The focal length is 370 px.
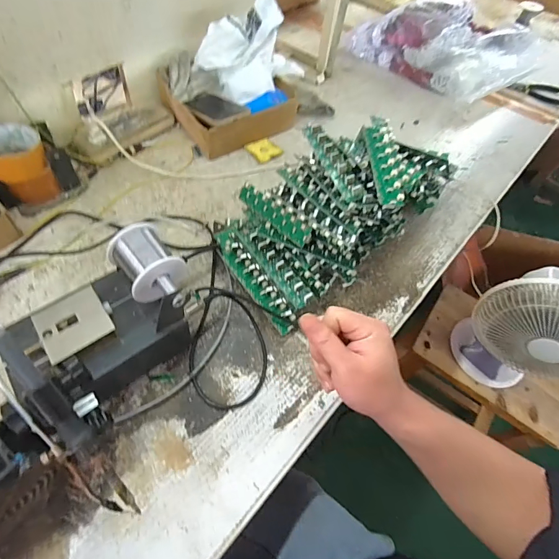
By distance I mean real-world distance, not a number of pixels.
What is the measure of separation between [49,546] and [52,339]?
19.0 cm

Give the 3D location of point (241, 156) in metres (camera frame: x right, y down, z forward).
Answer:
(-0.073, -0.231, 0.668)

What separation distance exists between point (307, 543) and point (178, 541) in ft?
0.56

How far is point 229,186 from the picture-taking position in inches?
24.73

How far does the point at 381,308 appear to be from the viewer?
537mm

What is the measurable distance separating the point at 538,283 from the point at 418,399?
38.1 cm

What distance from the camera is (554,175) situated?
1.58 m

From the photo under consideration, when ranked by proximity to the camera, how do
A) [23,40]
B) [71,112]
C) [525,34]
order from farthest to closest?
[525,34] → [71,112] → [23,40]

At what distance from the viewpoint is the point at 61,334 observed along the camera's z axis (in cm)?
37.4

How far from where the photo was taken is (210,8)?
668 mm

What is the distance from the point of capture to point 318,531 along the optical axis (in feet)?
1.59

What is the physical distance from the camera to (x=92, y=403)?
385mm

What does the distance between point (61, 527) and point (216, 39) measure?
28.82 inches

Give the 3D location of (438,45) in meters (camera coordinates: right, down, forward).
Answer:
(0.339, -0.507, 0.782)

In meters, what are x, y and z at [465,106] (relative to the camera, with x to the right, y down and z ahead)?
(0.396, -0.376, 0.802)

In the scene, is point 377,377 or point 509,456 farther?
point 509,456

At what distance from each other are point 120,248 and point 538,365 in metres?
0.69

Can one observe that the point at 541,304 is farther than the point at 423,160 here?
Yes

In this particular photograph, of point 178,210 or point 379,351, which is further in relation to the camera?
point 178,210

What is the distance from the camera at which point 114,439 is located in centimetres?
41.7

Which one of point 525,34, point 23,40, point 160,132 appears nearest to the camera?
point 23,40

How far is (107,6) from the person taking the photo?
527mm

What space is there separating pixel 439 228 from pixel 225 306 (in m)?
0.37
